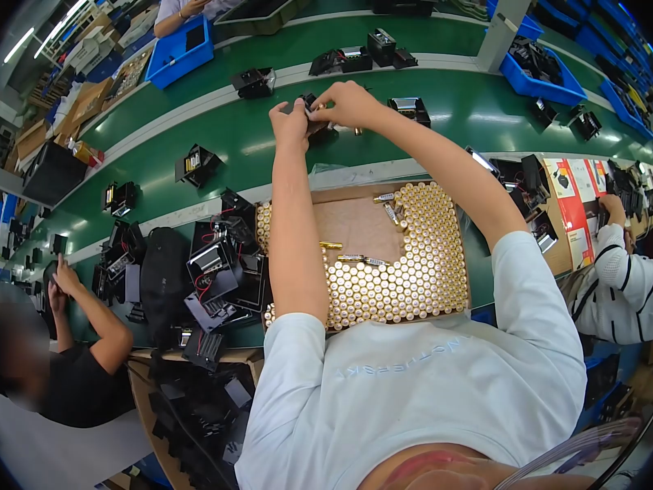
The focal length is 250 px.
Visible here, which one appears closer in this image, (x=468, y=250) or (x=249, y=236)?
(x=249, y=236)

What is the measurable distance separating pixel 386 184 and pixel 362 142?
0.17 metres

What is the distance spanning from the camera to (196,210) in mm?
544

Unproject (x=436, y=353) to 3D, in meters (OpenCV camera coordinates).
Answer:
(0.130, 0.126, 0.254)

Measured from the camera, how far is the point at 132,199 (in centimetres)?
57.5

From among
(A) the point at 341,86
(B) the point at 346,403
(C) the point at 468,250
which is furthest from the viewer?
(C) the point at 468,250

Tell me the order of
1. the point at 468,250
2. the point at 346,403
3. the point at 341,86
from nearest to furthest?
the point at 346,403 → the point at 341,86 → the point at 468,250

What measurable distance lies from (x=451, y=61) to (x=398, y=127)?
556 millimetres

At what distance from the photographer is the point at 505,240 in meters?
0.27

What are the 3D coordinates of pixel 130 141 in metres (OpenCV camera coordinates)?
(-0.694, -0.373, 0.629)

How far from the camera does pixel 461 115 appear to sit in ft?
2.80

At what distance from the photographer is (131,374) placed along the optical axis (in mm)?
439

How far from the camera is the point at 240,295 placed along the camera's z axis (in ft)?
1.46

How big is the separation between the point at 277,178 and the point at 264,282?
17.1cm

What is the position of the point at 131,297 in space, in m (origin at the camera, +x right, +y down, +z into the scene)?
(-0.432, 0.113, 0.421)

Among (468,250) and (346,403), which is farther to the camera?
(468,250)

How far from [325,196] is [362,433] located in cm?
39.1

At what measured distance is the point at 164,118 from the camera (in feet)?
1.94

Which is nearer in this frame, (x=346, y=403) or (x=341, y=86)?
(x=346, y=403)

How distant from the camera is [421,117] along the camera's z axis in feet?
1.68

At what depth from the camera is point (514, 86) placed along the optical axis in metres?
0.52

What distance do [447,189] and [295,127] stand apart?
0.27 meters

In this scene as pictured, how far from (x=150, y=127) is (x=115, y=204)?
27.6 centimetres
